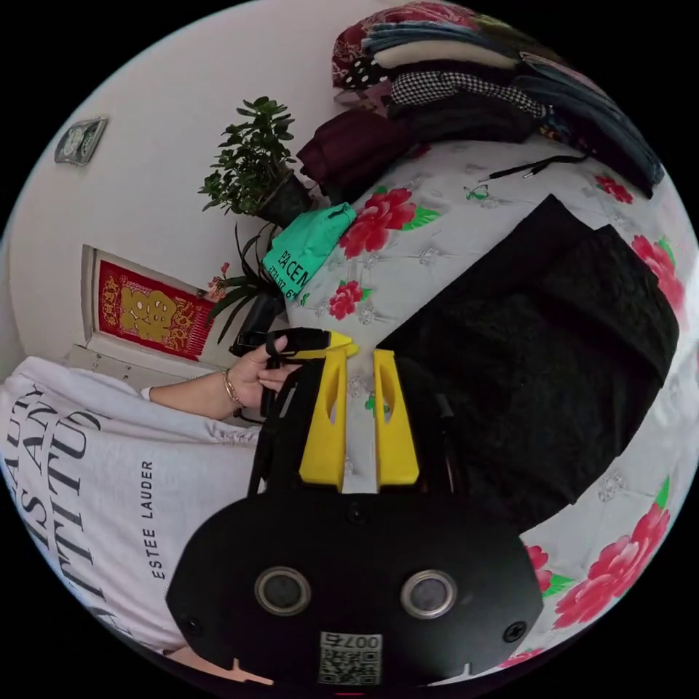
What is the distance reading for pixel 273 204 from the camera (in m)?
0.59

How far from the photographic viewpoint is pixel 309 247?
0.49 meters

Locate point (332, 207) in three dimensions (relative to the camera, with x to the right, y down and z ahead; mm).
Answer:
(-54, -437, 508)

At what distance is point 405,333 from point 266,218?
74.1cm

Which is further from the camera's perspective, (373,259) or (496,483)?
(373,259)

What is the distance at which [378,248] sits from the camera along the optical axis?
399mm

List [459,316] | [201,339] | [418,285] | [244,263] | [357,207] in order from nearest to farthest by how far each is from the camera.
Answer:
[459,316] < [418,285] < [357,207] < [244,263] < [201,339]

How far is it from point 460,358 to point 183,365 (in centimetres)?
215.2

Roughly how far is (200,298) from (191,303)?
0.10 metres

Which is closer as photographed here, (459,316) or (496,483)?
(496,483)

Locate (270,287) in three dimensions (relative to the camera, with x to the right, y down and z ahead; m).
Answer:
(-0.514, -0.436, 1.211)

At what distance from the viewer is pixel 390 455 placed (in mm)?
65

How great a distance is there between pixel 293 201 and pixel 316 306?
491 mm

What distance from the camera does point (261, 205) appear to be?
1.896 ft

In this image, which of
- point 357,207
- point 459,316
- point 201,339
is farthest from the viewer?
point 201,339

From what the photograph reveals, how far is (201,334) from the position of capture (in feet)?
5.13

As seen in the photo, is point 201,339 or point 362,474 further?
point 201,339

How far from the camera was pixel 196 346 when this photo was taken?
5.258ft

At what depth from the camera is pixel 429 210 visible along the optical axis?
0.33 m

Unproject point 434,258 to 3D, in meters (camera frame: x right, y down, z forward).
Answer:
(0.140, -0.162, 0.303)

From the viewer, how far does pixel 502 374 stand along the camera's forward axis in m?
0.20

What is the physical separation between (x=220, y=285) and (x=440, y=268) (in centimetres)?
124.6

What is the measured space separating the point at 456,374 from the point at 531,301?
5.42 inches
